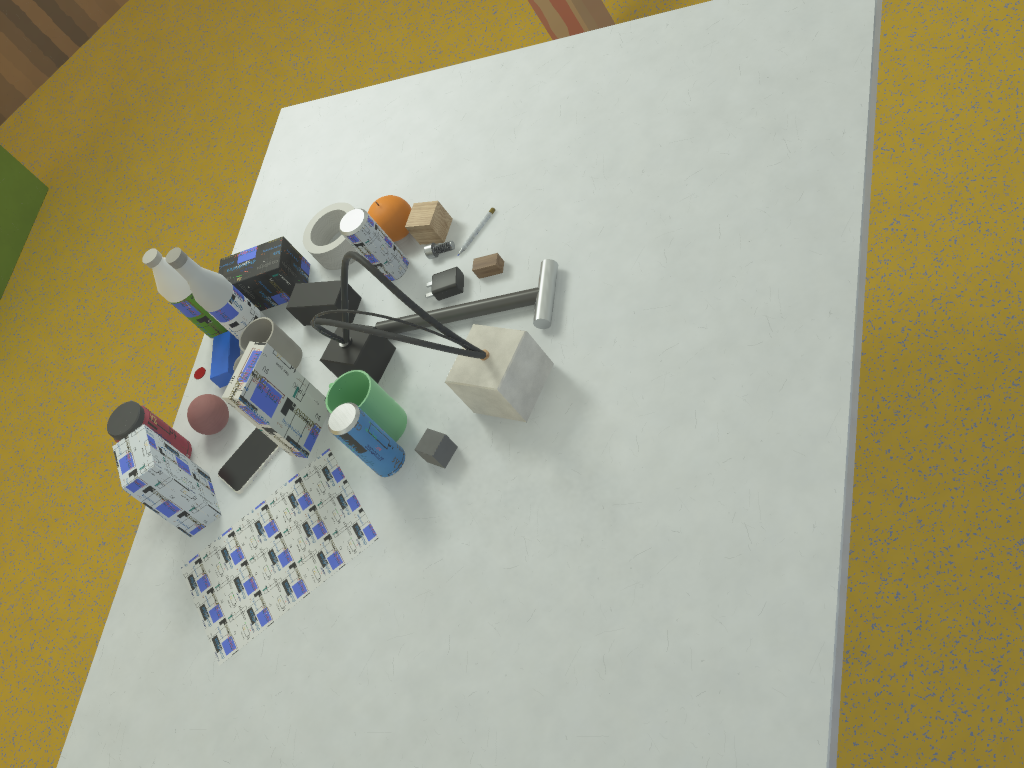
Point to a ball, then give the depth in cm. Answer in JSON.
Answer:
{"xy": [208, 414], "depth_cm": 225.7}

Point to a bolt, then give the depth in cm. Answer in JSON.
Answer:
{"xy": [438, 249], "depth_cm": 226.4}

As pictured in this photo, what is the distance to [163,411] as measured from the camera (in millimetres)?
3766

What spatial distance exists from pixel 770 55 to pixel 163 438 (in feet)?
3.69

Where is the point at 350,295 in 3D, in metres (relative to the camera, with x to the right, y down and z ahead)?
(-0.262, -0.143, 2.288)

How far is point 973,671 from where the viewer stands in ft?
7.80

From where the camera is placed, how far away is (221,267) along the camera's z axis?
240.1 centimetres

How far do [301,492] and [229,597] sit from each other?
0.617 feet

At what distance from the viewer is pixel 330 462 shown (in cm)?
214.6

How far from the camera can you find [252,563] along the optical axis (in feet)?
6.92

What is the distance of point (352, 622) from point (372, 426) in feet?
0.91

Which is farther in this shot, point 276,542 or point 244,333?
point 244,333

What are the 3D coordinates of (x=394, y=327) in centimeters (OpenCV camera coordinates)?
(-18.4, -8.8, 220.8)

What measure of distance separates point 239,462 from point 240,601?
0.25 meters

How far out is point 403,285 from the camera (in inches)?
89.90

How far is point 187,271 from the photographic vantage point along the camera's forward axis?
223.4cm

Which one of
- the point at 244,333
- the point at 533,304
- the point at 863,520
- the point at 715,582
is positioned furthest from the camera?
the point at 863,520

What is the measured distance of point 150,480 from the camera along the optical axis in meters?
2.10

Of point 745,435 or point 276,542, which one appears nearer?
point 745,435
